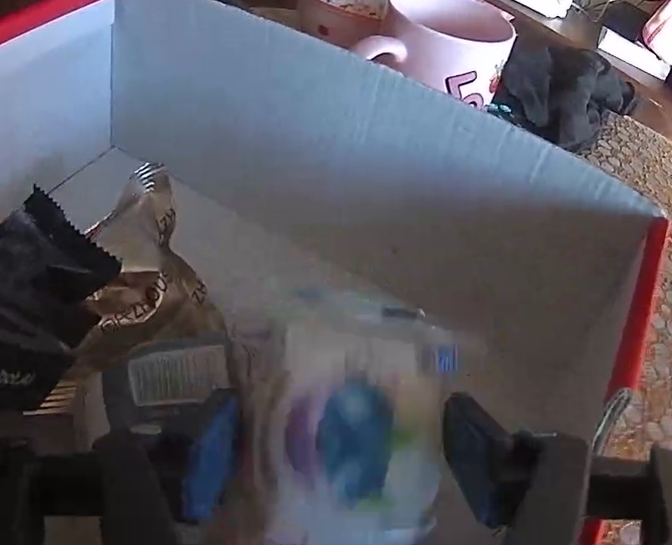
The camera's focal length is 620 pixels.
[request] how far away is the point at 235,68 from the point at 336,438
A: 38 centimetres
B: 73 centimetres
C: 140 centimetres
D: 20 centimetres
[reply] D
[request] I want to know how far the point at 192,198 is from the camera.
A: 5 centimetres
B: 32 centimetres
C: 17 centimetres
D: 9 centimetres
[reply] B
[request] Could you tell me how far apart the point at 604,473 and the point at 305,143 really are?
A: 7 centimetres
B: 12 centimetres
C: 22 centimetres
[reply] C
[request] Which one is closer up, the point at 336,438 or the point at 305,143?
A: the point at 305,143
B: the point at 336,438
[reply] B
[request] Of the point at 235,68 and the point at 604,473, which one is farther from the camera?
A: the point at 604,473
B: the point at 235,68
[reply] B
